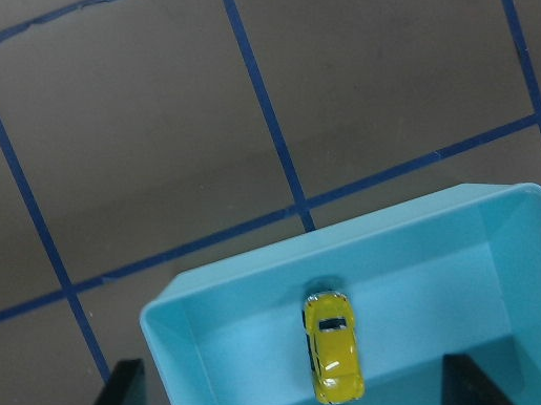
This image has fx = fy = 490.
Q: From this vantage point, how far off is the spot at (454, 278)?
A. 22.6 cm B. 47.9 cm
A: B. 47.9 cm
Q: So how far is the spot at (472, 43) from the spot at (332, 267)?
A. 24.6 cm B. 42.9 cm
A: A. 24.6 cm
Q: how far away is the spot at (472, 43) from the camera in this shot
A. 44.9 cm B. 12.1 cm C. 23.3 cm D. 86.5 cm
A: A. 44.9 cm
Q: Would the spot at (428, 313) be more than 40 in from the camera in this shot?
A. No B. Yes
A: A. No
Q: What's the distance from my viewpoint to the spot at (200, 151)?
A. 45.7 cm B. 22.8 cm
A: A. 45.7 cm
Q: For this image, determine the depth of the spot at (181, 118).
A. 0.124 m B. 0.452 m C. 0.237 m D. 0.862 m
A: B. 0.452 m
